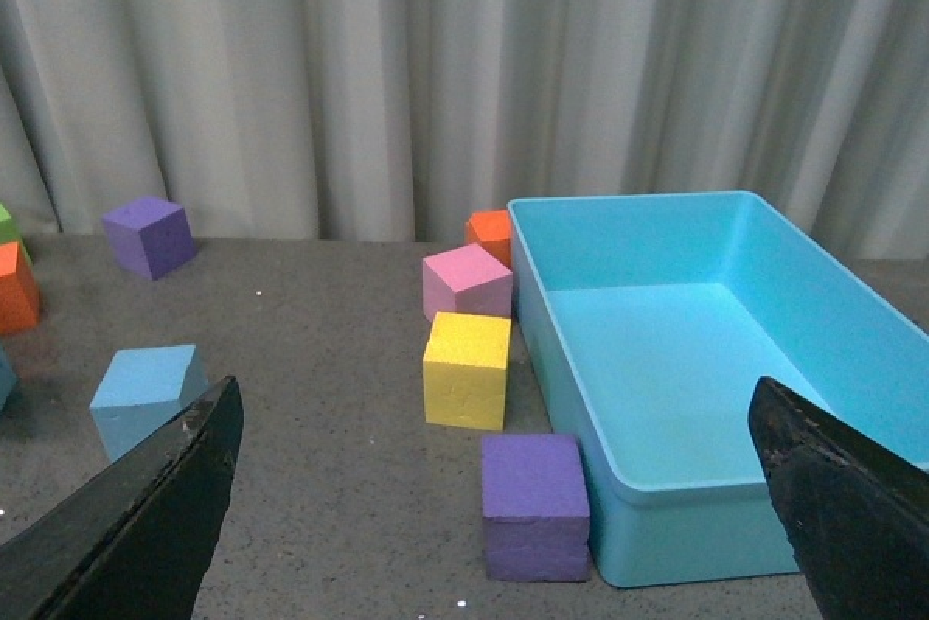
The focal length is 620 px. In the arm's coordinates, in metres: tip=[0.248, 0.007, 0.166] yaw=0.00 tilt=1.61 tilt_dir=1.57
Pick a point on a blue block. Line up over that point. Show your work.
Blue block: pixel (149, 383)
Spot straight below the gripper: below the picture
Gap right in the picture ~ -0.204 m
Gap up in the picture ~ 0.248 m
Picture right, in the arm's axes = (cos(yaw), sin(yaw)) = (cos(0.00), sin(0.00)) = (1.000, 0.000)
Picture up, in the arm's axes = (-sin(yaw), cos(yaw)) = (0.000, 1.000)
Move = gap right * picture right + gap up * picture up = -0.204 * (1.000, 0.000) + 0.248 * (0.000, 1.000) = (-0.204, 0.248) m
Target = tip + move = (0.248, 0.007) + (-0.204, 0.248) = (0.044, 0.255) m
Length of the move = sqrt((-0.204)**2 + 0.248**2) = 0.321 m
Already lined up (within 0.02 m)? 0.321 >= 0.02, so no
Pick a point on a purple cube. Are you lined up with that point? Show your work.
Purple cube: pixel (536, 512)
Spot straight below the gripper: below the picture
Gap right in the picture ~ 0.043 m
Gap up in the picture ~ 0.150 m
Picture right, in the arm's axes = (cos(yaw), sin(yaw)) = (cos(0.00), sin(0.00)) = (1.000, 0.000)
Picture up, in the arm's axes = (-sin(yaw), cos(yaw)) = (0.000, 1.000)
Move = gap right * picture right + gap up * picture up = 0.043 * (1.000, 0.000) + 0.150 * (0.000, 1.000) = (0.043, 0.150) m
Target = tip + move = (0.248, 0.007) + (0.043, 0.150) = (0.291, 0.157) m
Length of the move = sqrt(0.043**2 + 0.150**2) = 0.156 m
Lined up (within 0.02 m)? 0.156 >= 0.02, so no
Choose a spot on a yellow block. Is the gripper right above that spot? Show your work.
Yellow block: pixel (465, 364)
Spot straight below the gripper: below the picture
Gap right in the picture ~ 0.009 m
Gap up in the picture ~ 0.267 m
Picture right, in the arm's axes = (cos(yaw), sin(yaw)) = (cos(0.00), sin(0.00)) = (1.000, 0.000)
Picture up, in the arm's axes = (-sin(yaw), cos(yaw)) = (0.000, 1.000)
Move = gap right * picture right + gap up * picture up = 0.009 * (1.000, 0.000) + 0.267 * (0.000, 1.000) = (0.009, 0.267) m
Target = tip + move = (0.248, 0.007) + (0.009, 0.267) = (0.257, 0.274) m
Length of the move = sqrt(0.009**2 + 0.267**2) = 0.267 m
Lined up (within 0.02 m)? 0.267 >= 0.02, so no
